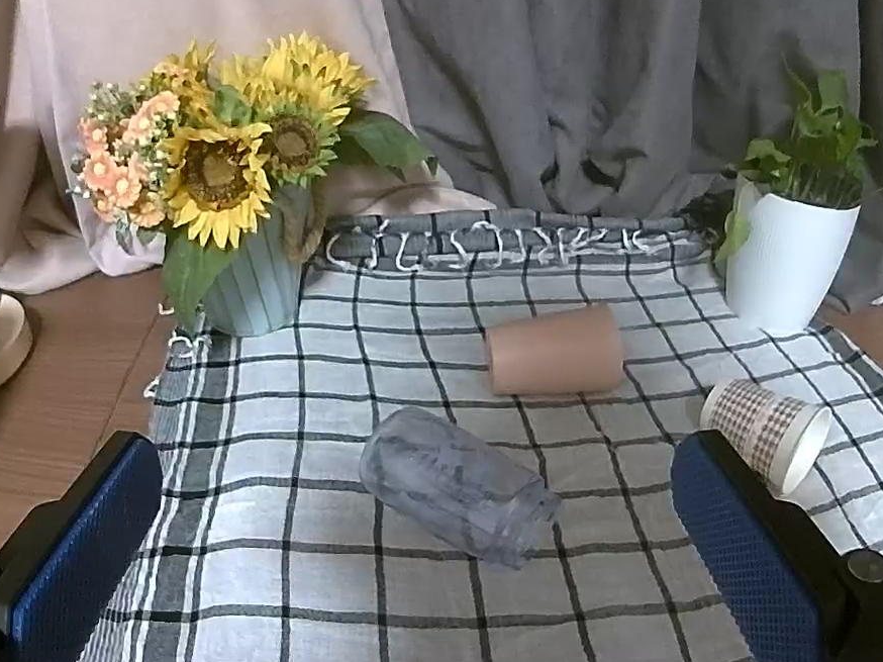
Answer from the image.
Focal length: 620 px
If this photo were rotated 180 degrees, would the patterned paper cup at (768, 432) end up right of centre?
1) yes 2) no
2)
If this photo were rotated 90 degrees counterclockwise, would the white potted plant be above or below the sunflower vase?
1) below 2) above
2)
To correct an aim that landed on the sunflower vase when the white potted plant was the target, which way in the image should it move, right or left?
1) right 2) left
1)
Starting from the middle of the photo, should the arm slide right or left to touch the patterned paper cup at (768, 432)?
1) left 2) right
2)
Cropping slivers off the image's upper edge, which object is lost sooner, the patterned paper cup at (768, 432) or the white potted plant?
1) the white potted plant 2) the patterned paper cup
1)
